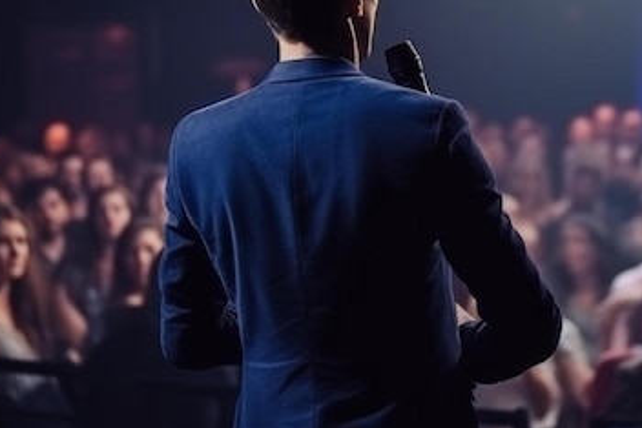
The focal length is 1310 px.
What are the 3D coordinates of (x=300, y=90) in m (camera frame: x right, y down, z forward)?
(-0.02, -0.12, 1.30)

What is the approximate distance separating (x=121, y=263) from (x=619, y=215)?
1709 mm

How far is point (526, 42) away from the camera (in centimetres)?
478

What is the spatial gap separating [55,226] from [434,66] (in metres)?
1.50

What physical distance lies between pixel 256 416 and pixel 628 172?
136 inches

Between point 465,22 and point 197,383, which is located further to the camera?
point 465,22

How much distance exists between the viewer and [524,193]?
4659 mm

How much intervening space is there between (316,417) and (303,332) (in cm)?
9

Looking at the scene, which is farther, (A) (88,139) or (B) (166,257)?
(A) (88,139)

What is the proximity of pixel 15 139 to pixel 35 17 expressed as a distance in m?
0.45

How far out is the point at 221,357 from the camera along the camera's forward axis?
142 centimetres

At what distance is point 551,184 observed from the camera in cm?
466

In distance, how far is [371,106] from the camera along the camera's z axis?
1245 millimetres

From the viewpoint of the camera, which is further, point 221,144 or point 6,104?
point 6,104

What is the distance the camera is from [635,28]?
478cm

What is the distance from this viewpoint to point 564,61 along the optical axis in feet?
15.5

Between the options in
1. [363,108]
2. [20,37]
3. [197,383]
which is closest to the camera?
[363,108]

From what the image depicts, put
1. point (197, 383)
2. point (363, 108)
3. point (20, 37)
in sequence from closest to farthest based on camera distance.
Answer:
point (363, 108), point (197, 383), point (20, 37)

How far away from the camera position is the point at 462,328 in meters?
1.33

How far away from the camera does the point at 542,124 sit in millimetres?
4780

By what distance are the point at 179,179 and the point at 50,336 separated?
3171mm

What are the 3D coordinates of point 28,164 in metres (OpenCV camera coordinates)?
(-1.05, -0.18, 4.74)

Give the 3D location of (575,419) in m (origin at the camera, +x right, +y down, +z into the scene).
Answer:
(0.80, 0.65, 4.11)
